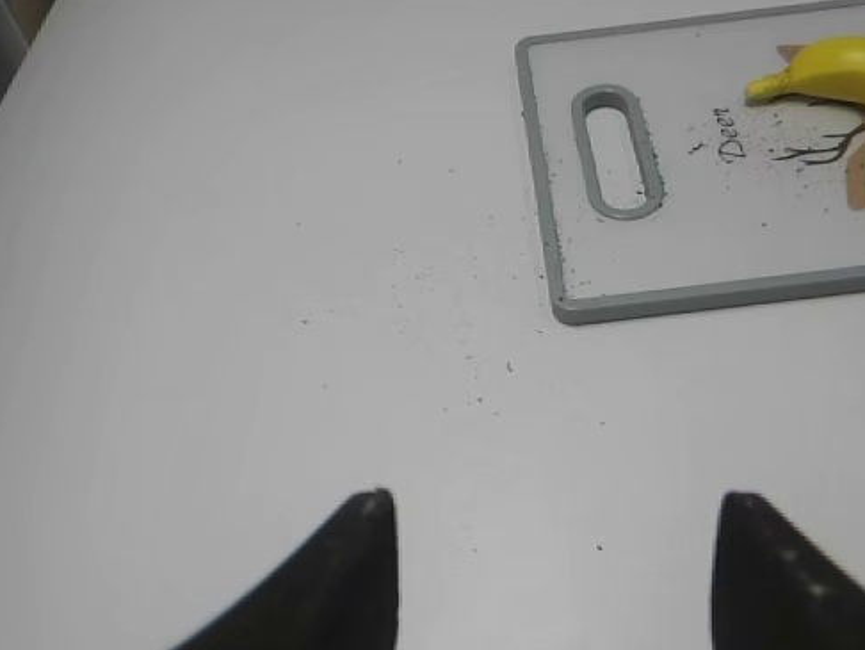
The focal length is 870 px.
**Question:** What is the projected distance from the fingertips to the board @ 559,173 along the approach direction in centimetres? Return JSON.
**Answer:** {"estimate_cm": 37.5}

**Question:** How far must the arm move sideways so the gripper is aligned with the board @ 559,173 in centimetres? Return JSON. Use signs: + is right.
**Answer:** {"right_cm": 0.9}

